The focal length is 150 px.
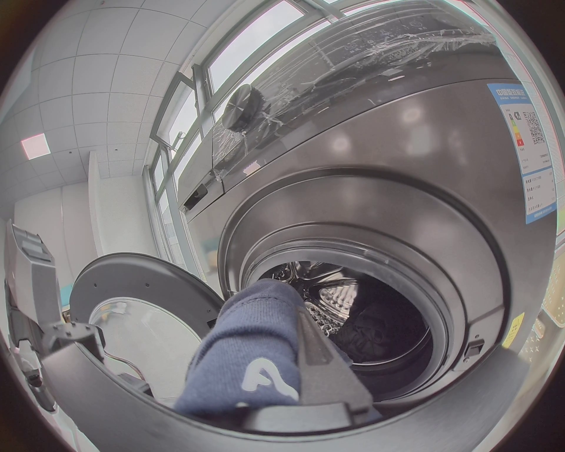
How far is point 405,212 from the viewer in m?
0.10

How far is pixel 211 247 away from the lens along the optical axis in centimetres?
28.9

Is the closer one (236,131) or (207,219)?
(236,131)

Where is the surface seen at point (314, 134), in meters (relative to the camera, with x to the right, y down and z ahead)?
(0.028, -0.080, 0.121)

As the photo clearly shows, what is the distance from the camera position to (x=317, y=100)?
0.351 feet

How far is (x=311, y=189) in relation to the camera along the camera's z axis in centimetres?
14.2

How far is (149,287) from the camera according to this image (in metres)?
0.22

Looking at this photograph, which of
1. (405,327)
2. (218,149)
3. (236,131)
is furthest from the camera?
(405,327)

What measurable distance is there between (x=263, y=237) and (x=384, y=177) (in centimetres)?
15.3

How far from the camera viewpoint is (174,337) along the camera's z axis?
21.0cm

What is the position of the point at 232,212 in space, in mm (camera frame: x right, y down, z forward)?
(-76, -20, 220)

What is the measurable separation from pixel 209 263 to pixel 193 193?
157 mm

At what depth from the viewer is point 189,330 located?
234 mm

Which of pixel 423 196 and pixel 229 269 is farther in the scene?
pixel 229 269

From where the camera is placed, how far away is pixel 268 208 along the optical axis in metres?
0.18

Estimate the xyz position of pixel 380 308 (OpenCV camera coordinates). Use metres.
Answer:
(0.244, 0.207, 0.314)

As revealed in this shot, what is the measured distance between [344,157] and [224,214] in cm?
18.8

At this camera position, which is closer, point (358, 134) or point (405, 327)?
point (358, 134)

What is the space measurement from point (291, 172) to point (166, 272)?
28.6 cm

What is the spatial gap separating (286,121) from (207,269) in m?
0.34

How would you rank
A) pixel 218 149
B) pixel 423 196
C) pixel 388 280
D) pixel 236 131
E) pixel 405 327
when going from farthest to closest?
pixel 405 327
pixel 218 149
pixel 236 131
pixel 388 280
pixel 423 196

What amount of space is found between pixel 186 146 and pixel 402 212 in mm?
2214

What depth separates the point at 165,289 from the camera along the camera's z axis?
23.0 cm
